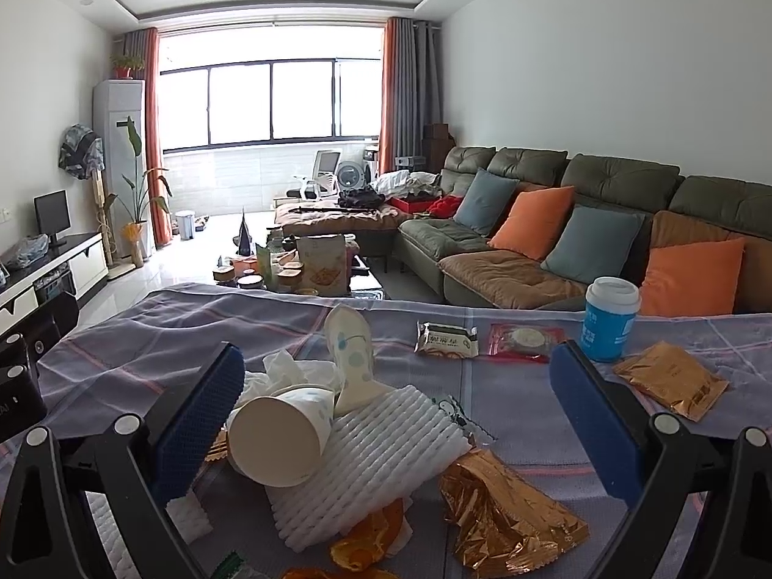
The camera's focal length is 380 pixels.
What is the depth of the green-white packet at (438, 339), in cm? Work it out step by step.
Actual size ≈ 6.3 cm
Opposite edges: (417, 337), (477, 344)
Size in the image = √((477 - 417)² + (344 - 337)²) = 60 px
Depth = focal length × actual size / size in the image = 380 × 6.3 / 60 = 39.9 cm
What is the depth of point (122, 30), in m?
2.691
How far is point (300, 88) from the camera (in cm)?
474.3
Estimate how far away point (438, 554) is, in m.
0.149
